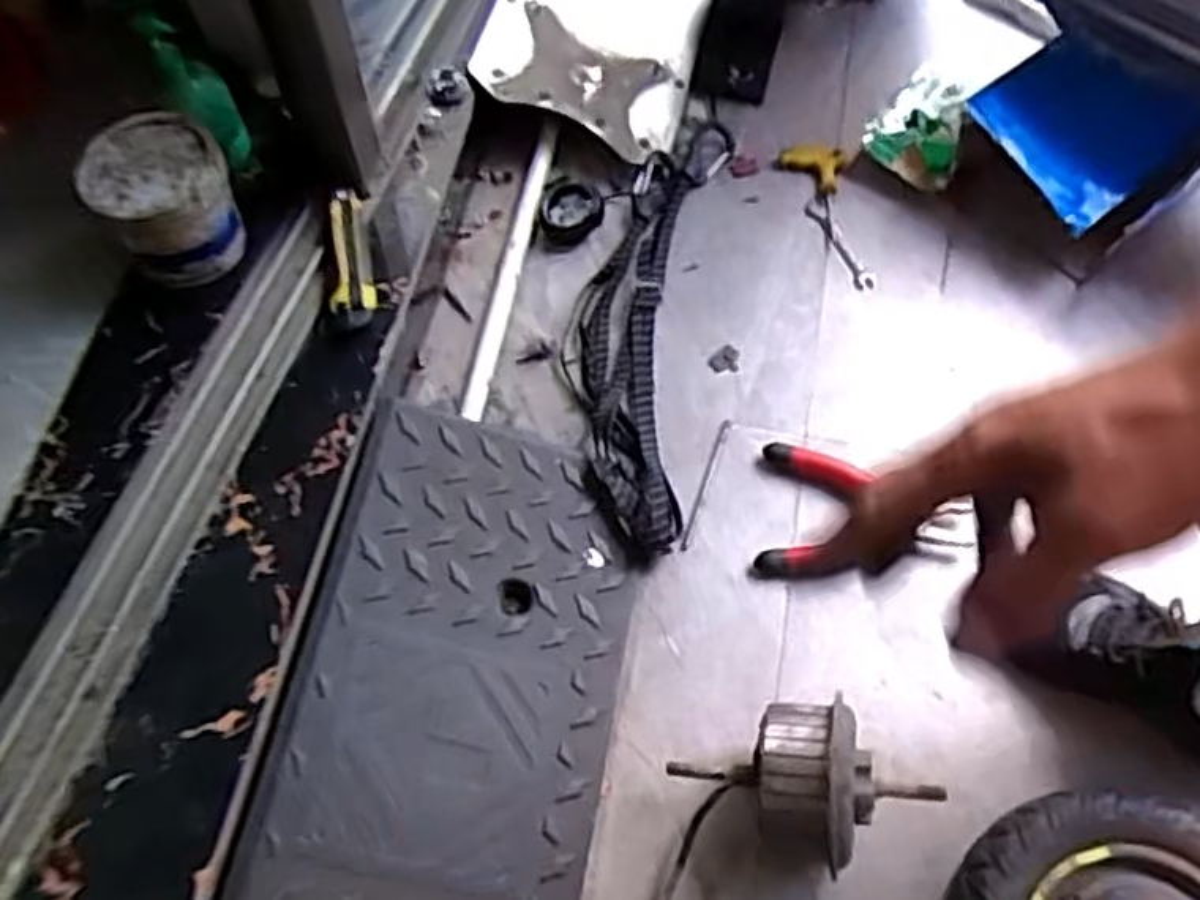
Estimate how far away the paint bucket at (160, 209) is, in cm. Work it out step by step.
Edge pixels: (170, 110), (171, 286)
True size ≈ 15.7 cm
Size in pixels = √((171 - 170)² + (286 - 110)²) = 176 px
Focal length ≈ 1040 px
Depth = focal length · true size / size in pixels = 1040 · 15.7 / 176 = 92.8 cm
